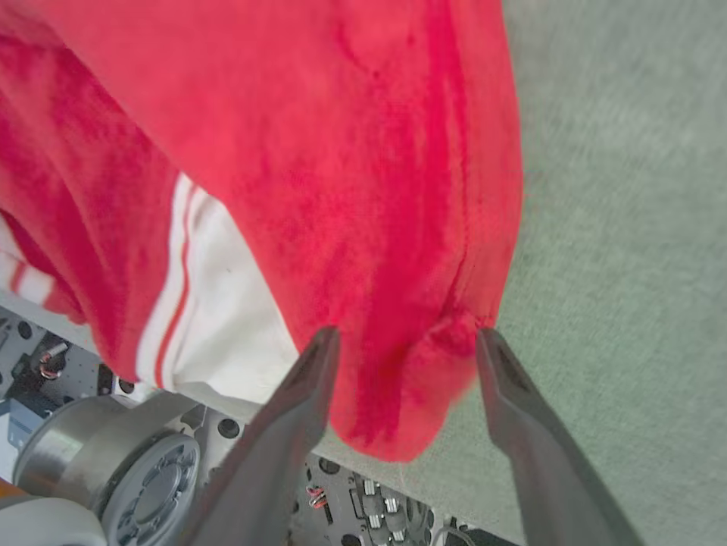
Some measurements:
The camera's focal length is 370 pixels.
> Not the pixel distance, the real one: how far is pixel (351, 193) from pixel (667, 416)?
Around 0.146 m.
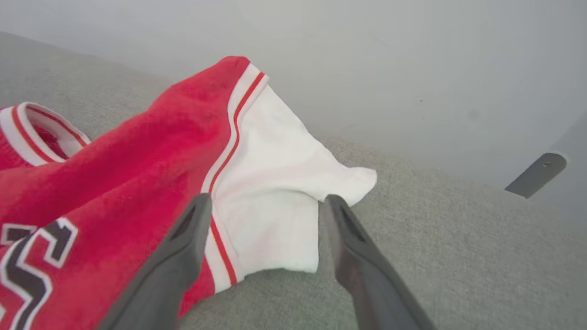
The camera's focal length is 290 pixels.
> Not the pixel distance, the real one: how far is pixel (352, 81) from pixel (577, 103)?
Around 0.250 m.
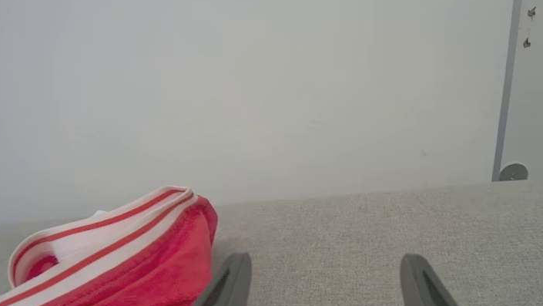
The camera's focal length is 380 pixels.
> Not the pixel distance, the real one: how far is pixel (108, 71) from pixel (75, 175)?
Around 0.188 m.
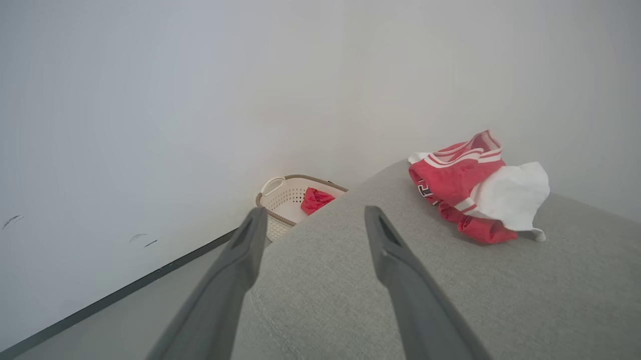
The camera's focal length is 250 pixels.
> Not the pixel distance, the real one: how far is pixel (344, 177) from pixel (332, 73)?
Around 0.409 m.
